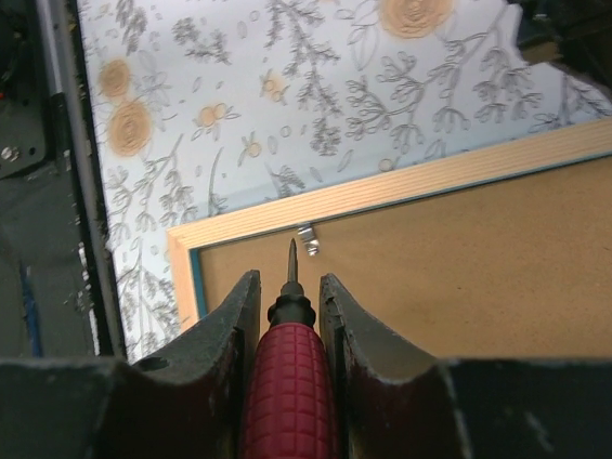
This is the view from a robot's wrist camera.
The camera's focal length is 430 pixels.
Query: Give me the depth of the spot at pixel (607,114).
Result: Roughly 19.8cm from the viewpoint.
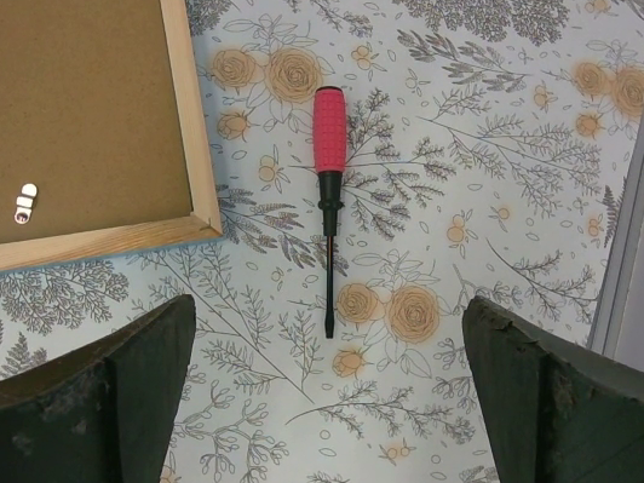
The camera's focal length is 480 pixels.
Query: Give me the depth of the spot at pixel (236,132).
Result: Roughly 31.4cm from the viewpoint.
